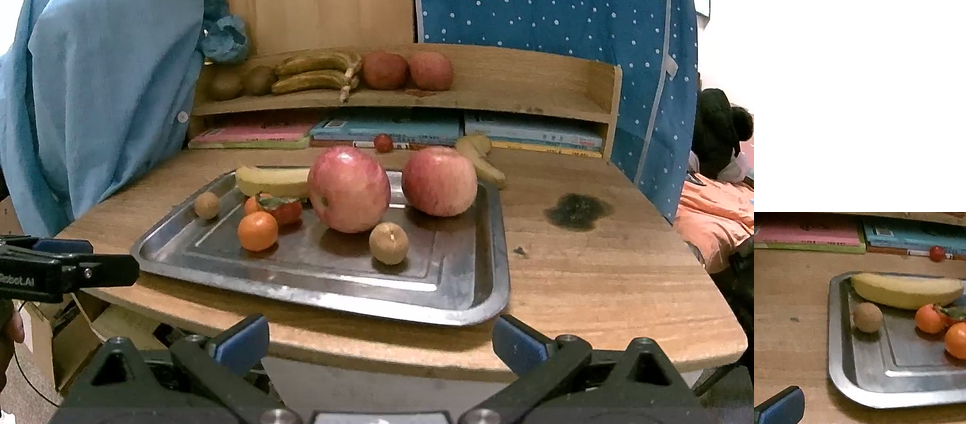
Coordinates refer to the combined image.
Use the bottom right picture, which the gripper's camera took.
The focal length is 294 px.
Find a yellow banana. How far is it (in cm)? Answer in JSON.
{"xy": [907, 289], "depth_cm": 29.7}
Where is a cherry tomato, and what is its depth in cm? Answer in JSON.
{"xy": [937, 253], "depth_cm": 45.2}
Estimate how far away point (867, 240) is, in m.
0.452
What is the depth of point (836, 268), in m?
0.379
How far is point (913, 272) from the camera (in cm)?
40.9
